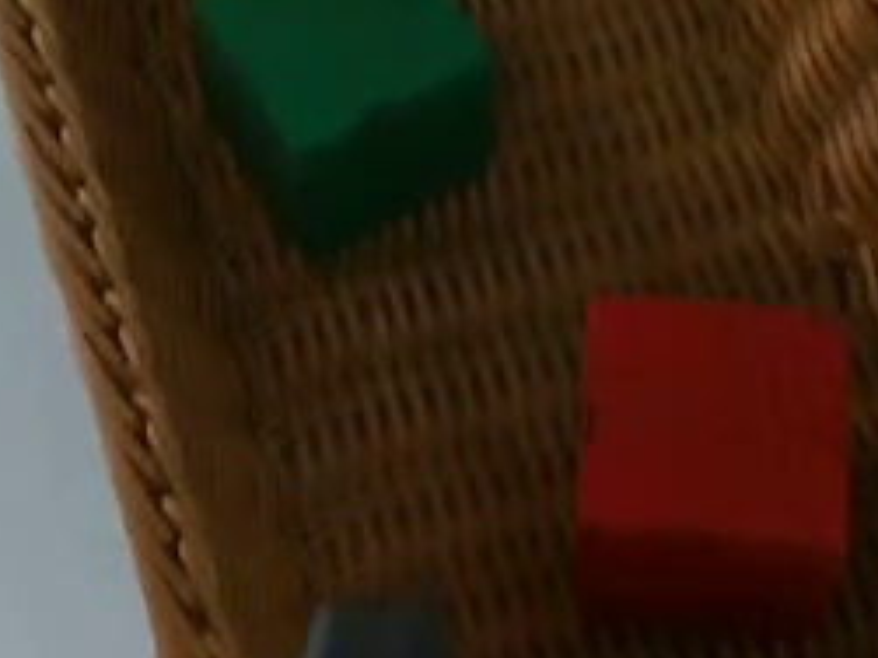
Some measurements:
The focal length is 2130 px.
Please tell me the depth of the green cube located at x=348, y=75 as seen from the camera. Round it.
44 cm

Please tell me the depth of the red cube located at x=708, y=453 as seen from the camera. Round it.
40 cm

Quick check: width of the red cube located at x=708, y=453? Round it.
5 cm

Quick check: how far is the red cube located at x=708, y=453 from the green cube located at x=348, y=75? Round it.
11 cm

